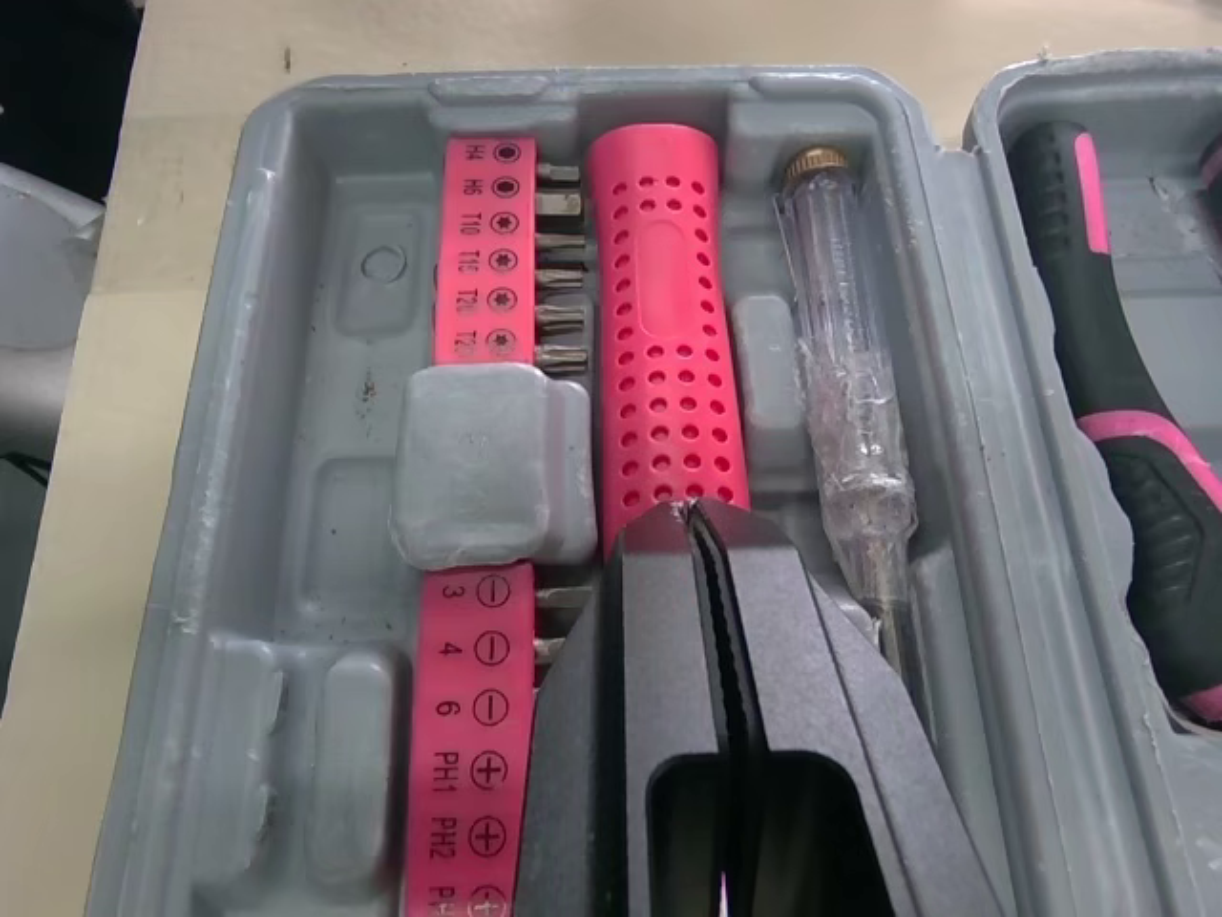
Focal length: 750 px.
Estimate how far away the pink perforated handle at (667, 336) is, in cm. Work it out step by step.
Actual span ≈ 2.1 cm
Opposite edges: (600, 342), (728, 331)
Span in the image = √((728 − 600)² + (342 − 331)²) = 128 px
Depth = focal length × actual span ÷ span in the image = 750 × 2.1 ÷ 128 = 12.3 cm
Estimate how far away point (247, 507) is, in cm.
11.2
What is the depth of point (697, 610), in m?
0.068
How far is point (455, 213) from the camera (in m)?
0.131
